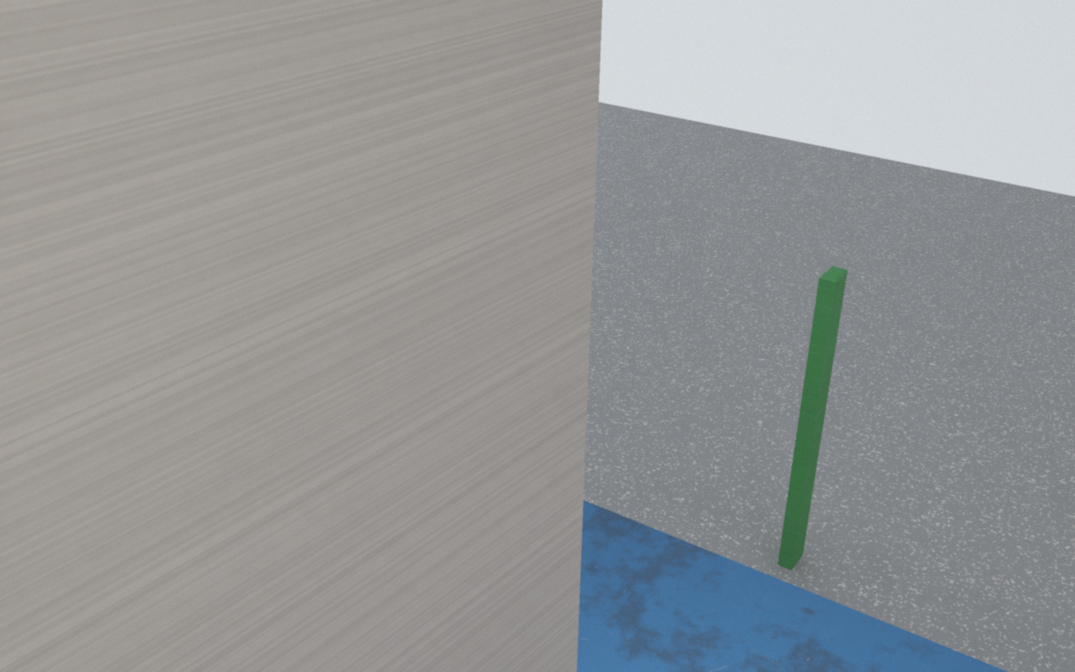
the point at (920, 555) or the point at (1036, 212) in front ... the point at (920, 555)
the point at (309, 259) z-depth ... 0.25 m
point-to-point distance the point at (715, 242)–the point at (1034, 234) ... 1.15 m
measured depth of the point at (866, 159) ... 4.63 m
